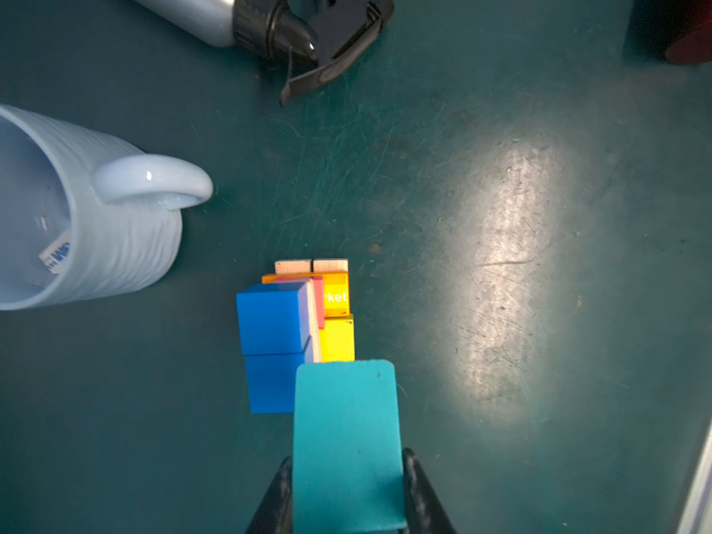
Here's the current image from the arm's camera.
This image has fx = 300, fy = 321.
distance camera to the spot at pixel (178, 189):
15.4cm.
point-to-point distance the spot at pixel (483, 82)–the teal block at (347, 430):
22.8cm.
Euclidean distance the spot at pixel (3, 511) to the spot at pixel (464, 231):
46.6cm.
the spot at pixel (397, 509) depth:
7.6cm.
